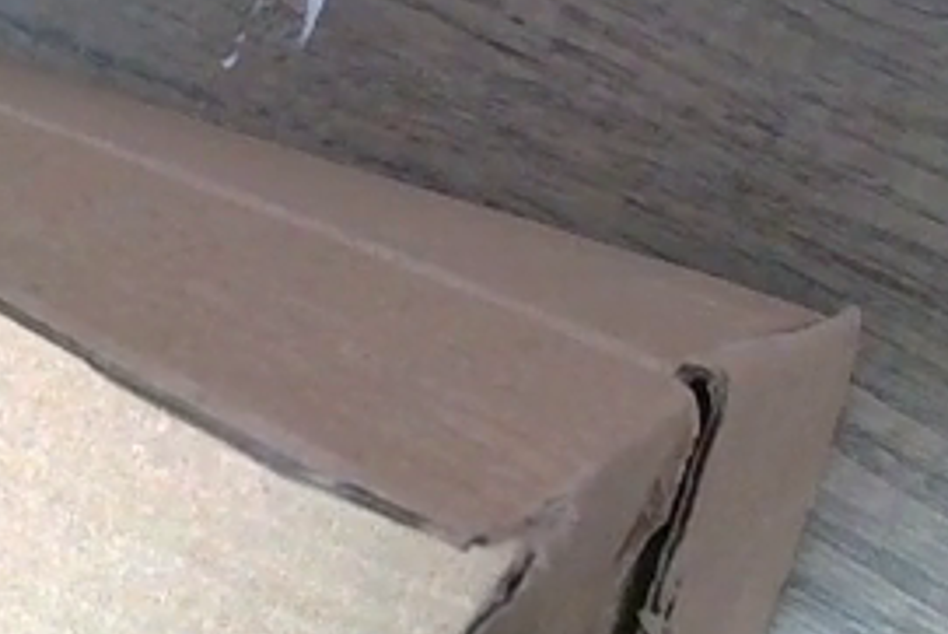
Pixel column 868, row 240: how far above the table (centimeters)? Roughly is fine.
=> 0cm.
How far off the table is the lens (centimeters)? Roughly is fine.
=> 21cm.
